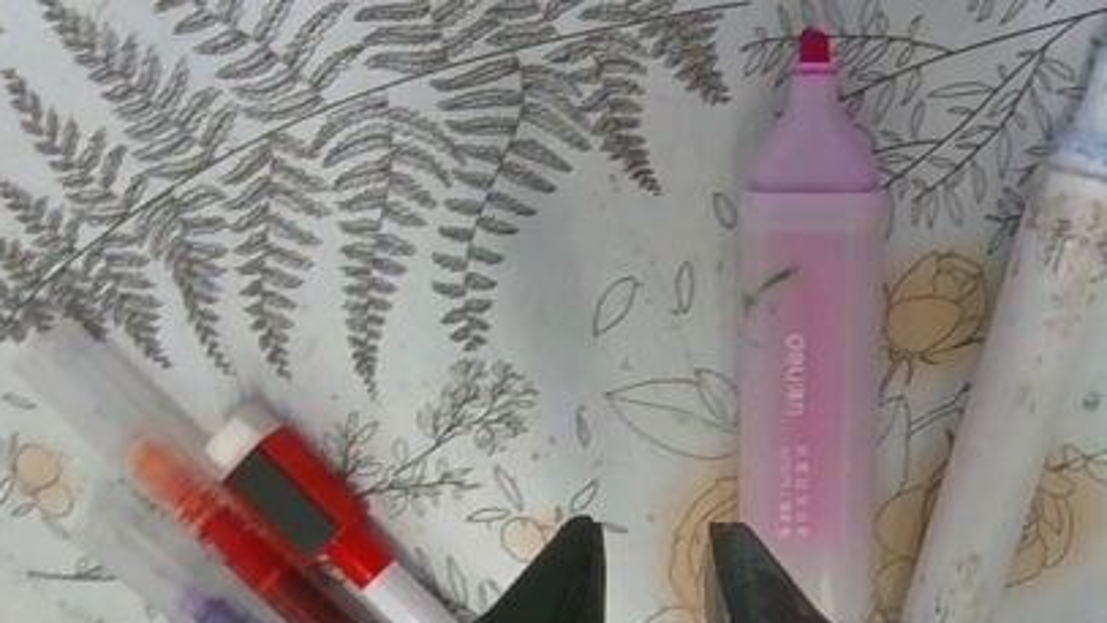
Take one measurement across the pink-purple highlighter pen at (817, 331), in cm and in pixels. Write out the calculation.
True size ≈ 2.3 cm
Endpoints: (740, 329), (879, 334)
Size in pixels = √((879 - 740)² + (334 - 329)²) = 139 px
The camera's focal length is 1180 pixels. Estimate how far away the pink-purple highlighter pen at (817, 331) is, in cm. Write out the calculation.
Distance from the camera = focal length · true size / size in pixels = 1180 · 2.3 / 139 = 19.5 cm
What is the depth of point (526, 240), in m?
0.21
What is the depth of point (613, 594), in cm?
22.6
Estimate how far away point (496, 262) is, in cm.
21.2
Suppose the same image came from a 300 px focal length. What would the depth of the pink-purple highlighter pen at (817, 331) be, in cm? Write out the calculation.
Distance from the camera = focal length · true size / size in pixels = 300 · 2.3 / 139 = 5.0 cm
